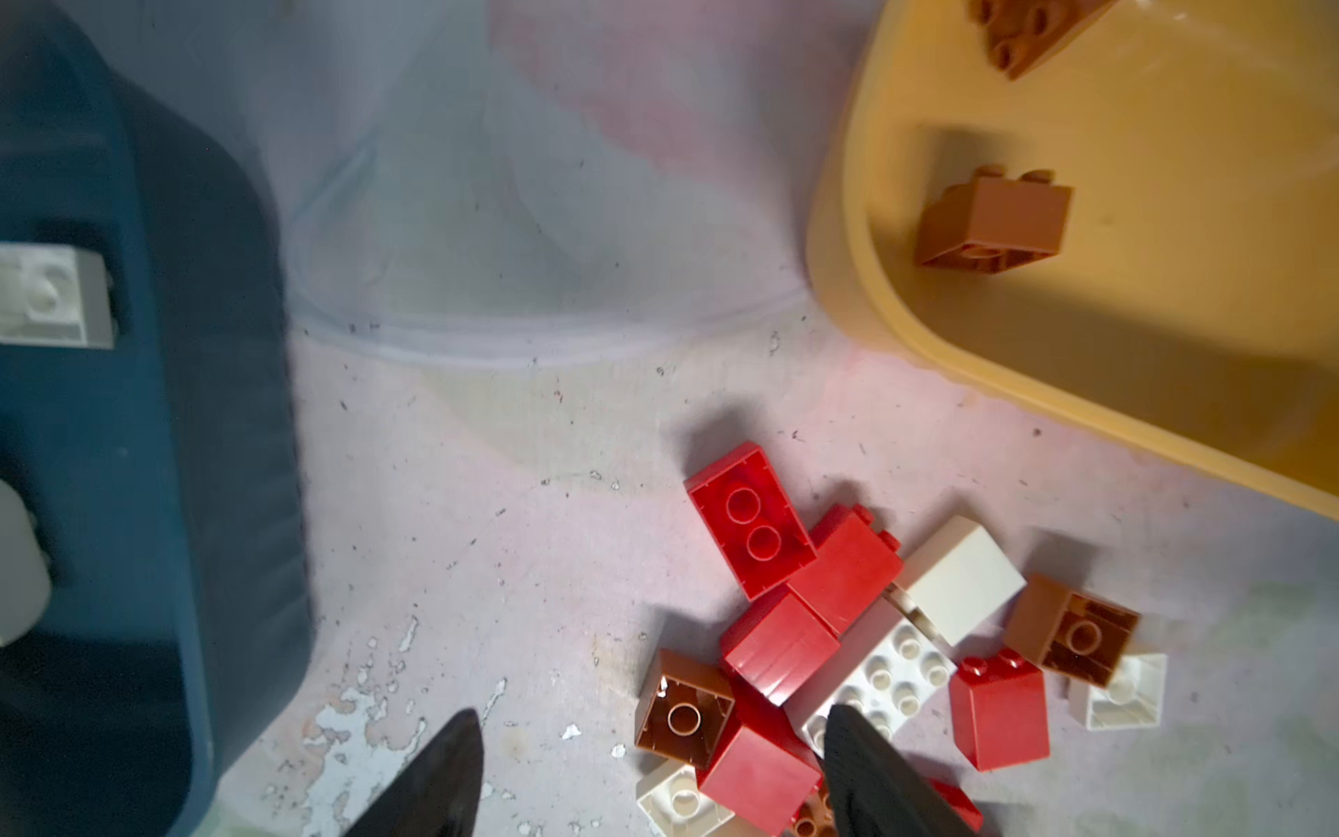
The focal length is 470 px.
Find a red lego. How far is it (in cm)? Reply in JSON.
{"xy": [736, 492], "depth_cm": 18.3}
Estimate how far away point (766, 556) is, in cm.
17.8
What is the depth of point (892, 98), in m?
0.176
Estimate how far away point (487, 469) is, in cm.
19.5
